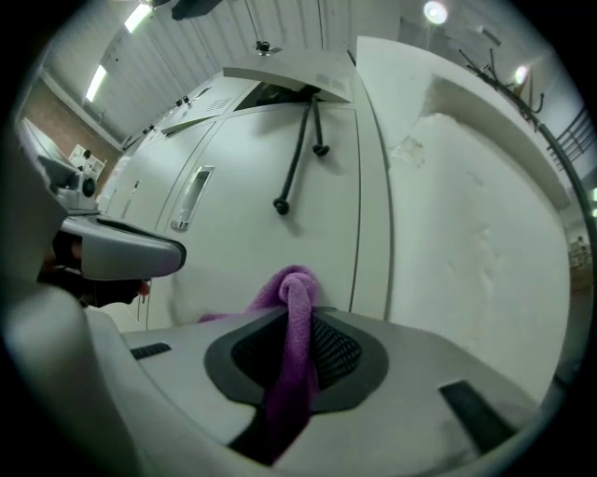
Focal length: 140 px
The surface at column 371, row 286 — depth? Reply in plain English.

Its depth is about 0.111 metres.

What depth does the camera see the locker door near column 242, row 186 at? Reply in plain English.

It's about 0.162 metres away.

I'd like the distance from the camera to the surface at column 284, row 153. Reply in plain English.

The depth is 0.169 metres.

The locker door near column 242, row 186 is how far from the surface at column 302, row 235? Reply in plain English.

About 0.098 metres apart.

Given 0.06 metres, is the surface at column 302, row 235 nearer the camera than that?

No

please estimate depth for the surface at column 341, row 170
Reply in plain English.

Looks like 0.148 metres.

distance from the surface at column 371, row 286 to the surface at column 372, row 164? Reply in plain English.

Around 0.136 metres.

